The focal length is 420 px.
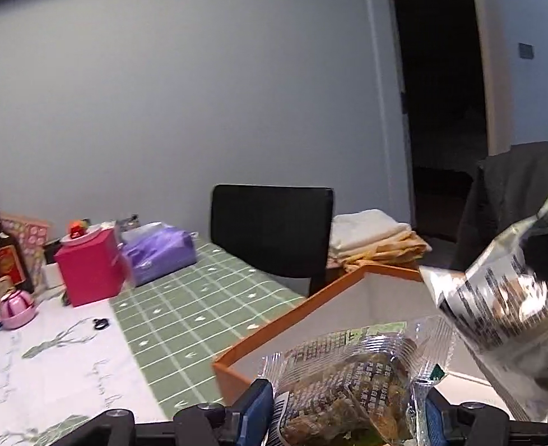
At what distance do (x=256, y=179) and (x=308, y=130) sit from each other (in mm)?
247

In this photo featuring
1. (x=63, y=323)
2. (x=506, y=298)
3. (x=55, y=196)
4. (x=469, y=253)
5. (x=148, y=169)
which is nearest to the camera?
(x=506, y=298)

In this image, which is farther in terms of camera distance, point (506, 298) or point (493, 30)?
point (493, 30)

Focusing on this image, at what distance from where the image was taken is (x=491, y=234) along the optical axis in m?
0.811

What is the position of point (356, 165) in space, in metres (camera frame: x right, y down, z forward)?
(0.295, -0.212, 1.502)

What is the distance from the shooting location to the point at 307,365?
0.479 feet

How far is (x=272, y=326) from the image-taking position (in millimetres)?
362

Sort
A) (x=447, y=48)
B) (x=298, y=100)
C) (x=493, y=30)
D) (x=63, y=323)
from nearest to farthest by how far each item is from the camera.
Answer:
(x=63, y=323)
(x=298, y=100)
(x=493, y=30)
(x=447, y=48)

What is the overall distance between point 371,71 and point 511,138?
1.206m

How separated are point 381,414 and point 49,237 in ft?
3.728

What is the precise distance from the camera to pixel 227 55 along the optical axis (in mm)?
1209

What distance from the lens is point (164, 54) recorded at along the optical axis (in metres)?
1.121

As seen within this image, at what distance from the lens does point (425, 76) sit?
2552mm

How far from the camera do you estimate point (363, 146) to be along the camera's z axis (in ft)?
4.926

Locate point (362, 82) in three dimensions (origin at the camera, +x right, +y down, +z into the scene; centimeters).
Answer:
(30.3, -52.4, 145.7)

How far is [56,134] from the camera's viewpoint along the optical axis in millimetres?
1013

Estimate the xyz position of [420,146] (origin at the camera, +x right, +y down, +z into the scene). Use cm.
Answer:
(110.8, -61.6, 307.7)

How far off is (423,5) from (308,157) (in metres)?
1.830

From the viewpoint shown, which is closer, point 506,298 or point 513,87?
point 506,298

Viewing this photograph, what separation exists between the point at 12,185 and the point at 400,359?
1142mm

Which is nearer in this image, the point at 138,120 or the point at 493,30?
the point at 138,120

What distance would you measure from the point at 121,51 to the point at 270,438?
3.847ft

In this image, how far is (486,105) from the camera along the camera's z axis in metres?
2.216
